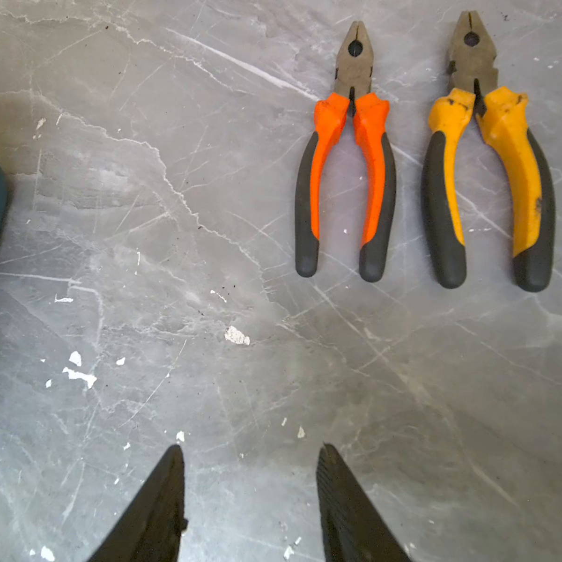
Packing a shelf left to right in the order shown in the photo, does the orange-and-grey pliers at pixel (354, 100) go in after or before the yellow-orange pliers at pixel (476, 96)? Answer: before
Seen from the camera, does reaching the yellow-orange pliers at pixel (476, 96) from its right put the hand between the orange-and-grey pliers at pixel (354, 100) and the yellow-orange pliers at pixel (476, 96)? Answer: no
